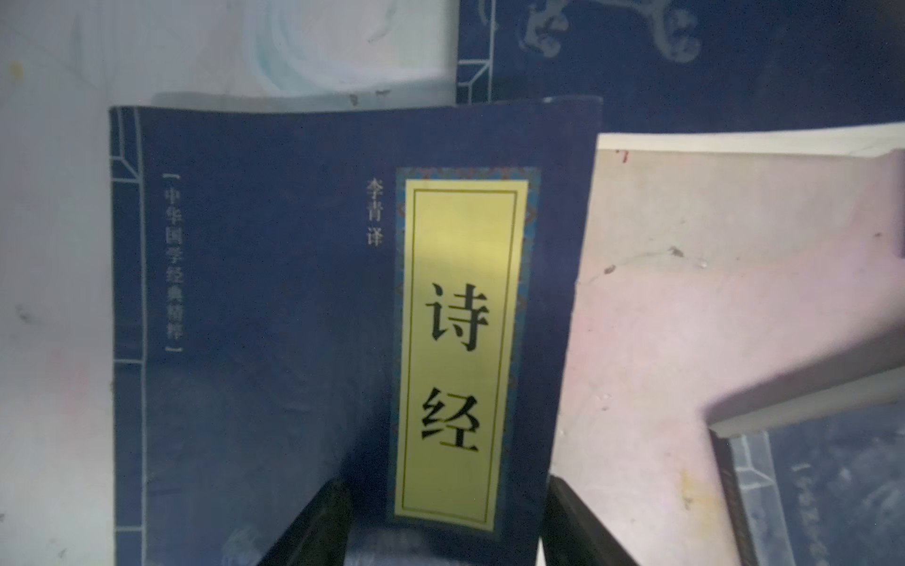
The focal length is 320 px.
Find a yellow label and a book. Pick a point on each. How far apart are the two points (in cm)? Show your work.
Yellow label: pixel (463, 217), depth ≈ 7.9 cm
Book: pixel (347, 258), depth ≈ 8.6 cm
Difference across the image ≈ 3.2 cm
Depth difference = 8.6 - 7.9 = 0.7 cm
Straight-line distance = sqrt(difference across the image^2 + depth difference^2) = sqrt(3.2^2 + 0.7^2) = 3.3 cm
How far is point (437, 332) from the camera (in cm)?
8.3
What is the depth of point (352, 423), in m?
0.089
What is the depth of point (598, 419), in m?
0.104
